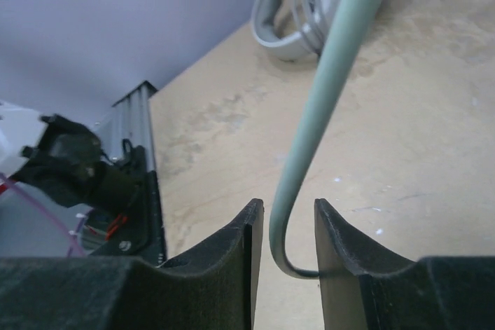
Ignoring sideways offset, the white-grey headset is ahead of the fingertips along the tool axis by 11.6 in.
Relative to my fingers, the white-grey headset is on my right.
